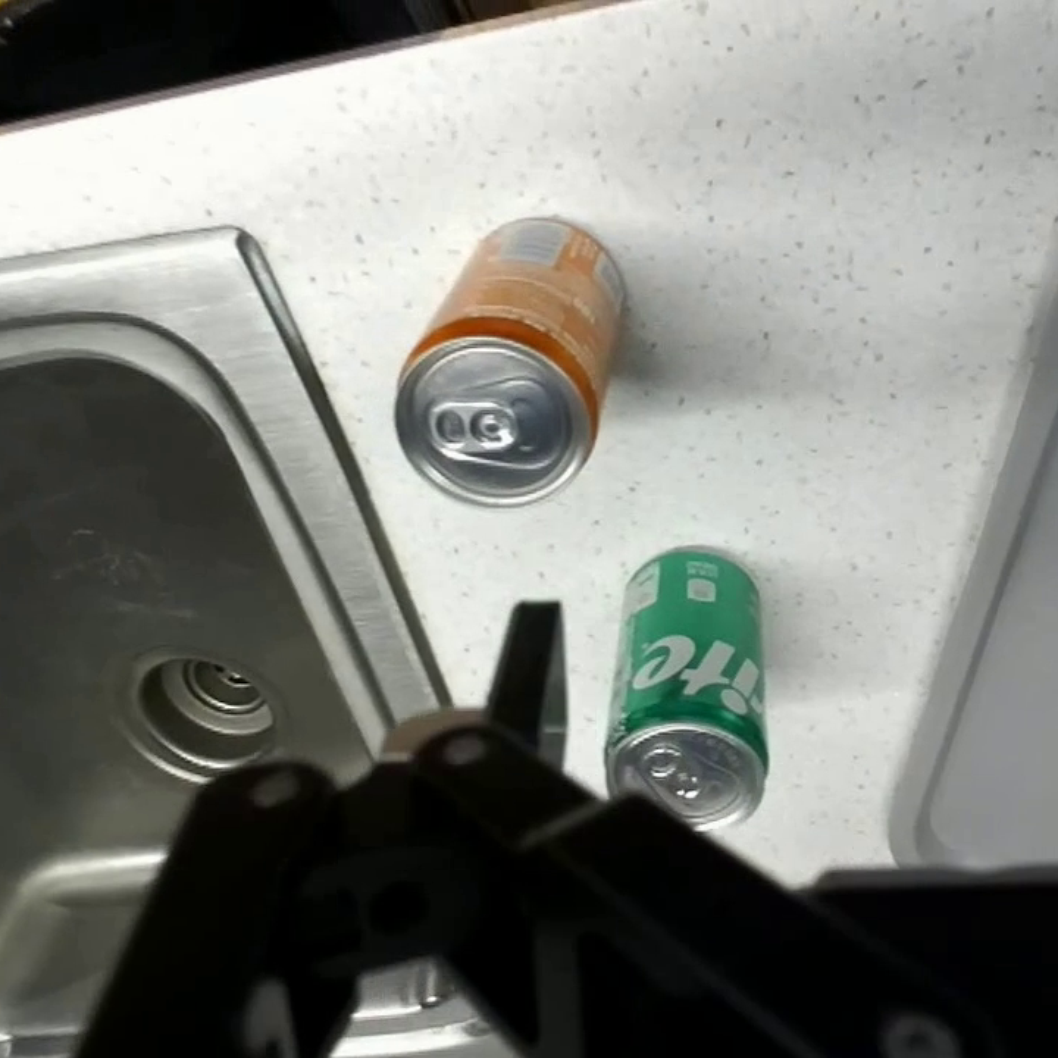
Input: Measuring each object's horizontal distance from the right edge of the image, which is closer, the green can located at (684, 751) or the orange can located at (515, 350)?
Output: The green can
Input: If a detector's box slid from the orange can located at (515, 350) onto the green can located at (684, 751) by mistake, did it slide right or left?
Output: Right
